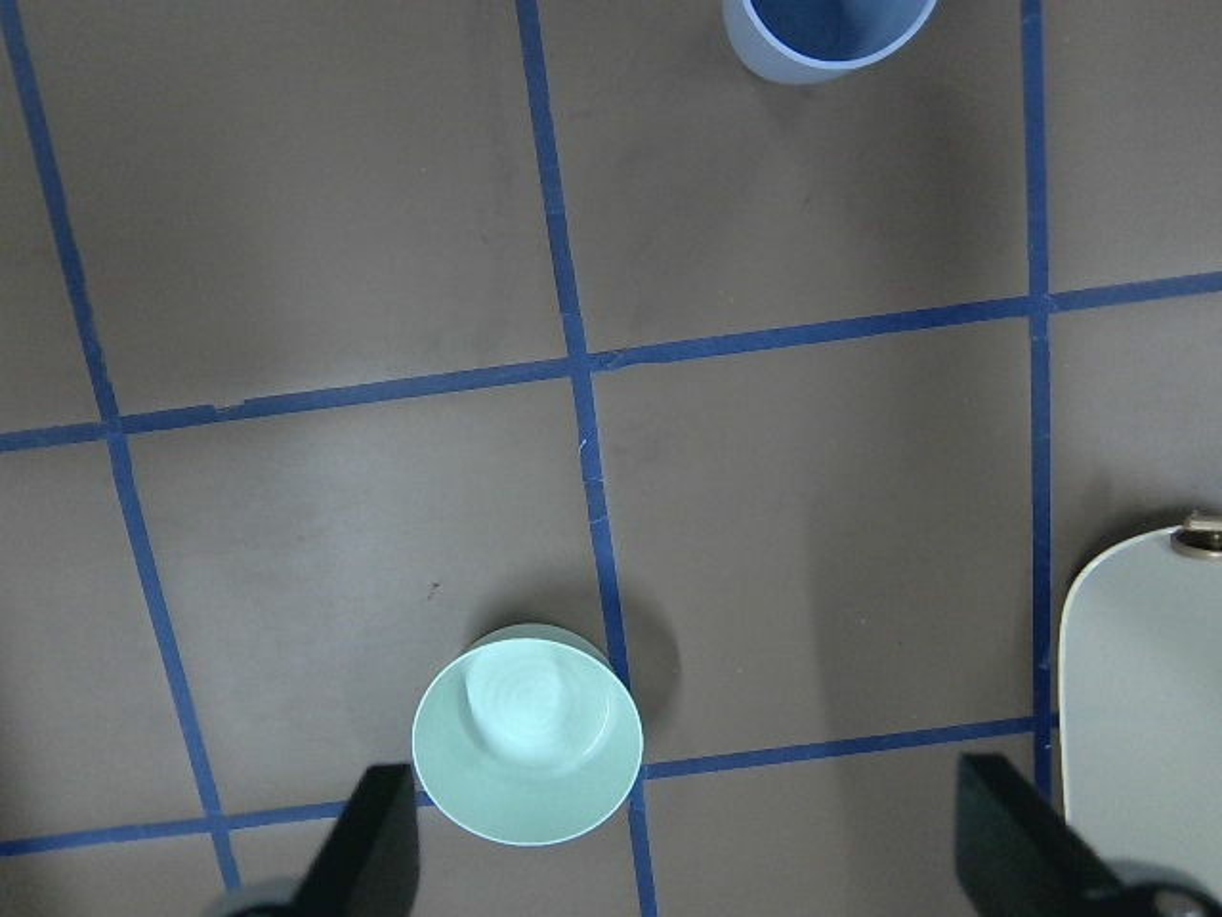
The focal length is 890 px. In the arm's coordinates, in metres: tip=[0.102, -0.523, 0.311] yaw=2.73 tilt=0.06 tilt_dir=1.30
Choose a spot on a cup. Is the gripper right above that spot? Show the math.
Cup: pixel (527, 740)
Where the gripper would land: (633, 466)
Gap right in the picture ≈ -0.063 m
Gap up in the picture ≈ -0.157 m
Picture right, in the arm's axes = (cos(yaw), sin(yaw)) = (cos(2.73), sin(2.73)) = (-0.916, 0.400)
Picture up, in the arm's axes = (-sin(yaw), cos(yaw)) = (-0.400, -0.916)
Move = gap right × picture right + gap up × picture up = -0.063 × (-0.916, 0.400) + (-0.157) × (-0.400, -0.916) = (0.121, 0.119) m
Goal = tip + move = (0.102, -0.523) + (0.121, 0.119) = (0.223, -0.404) m
Length of the move = √(0.121² + 0.119²) = 0.170 m
Lined up (within 0.02 m)? 0.170 ≥ 0.02, so no
